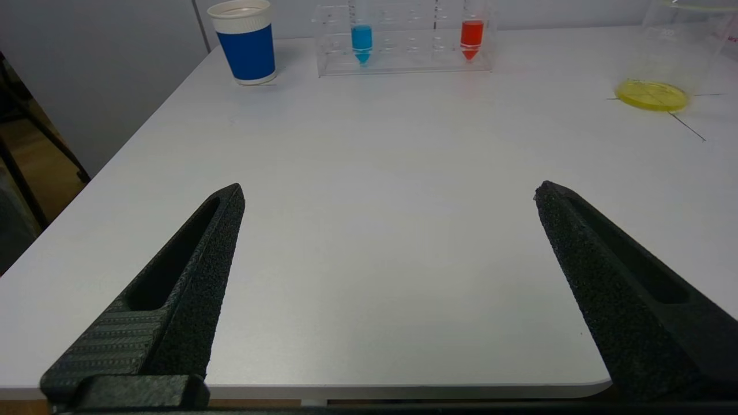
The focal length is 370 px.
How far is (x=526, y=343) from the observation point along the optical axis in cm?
21.8

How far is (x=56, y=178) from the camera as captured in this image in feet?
5.46

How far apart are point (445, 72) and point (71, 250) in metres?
0.46

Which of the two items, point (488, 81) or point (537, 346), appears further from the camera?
point (488, 81)

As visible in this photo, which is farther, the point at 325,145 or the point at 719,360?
the point at 325,145

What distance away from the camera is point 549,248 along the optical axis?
0.886 ft

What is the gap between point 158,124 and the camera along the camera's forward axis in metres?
0.44

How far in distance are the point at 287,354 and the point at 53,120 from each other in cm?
96.1

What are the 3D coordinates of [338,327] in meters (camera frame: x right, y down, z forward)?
(-0.017, 0.077, 0.233)

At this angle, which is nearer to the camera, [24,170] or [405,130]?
[405,130]

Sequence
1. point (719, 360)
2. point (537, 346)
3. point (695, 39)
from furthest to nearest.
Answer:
point (695, 39) → point (537, 346) → point (719, 360)

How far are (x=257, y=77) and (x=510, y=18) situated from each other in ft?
1.44

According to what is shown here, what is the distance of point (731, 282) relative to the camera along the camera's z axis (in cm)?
24.1

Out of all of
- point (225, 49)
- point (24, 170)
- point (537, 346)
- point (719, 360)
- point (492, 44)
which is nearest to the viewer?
point (719, 360)

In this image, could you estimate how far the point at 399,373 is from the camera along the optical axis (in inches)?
8.23

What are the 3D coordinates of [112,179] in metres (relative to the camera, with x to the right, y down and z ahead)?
(-0.246, -0.025, 0.360)

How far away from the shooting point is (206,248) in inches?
3.53

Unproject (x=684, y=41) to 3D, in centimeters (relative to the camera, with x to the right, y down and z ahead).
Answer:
(32.4, -16.5, 37.4)

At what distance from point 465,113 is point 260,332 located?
31.9 cm

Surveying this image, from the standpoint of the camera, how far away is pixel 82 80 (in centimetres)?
77.1

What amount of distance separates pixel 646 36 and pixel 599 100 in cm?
7.6

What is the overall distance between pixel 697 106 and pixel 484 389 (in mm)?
422

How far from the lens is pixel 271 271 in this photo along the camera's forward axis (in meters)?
0.27
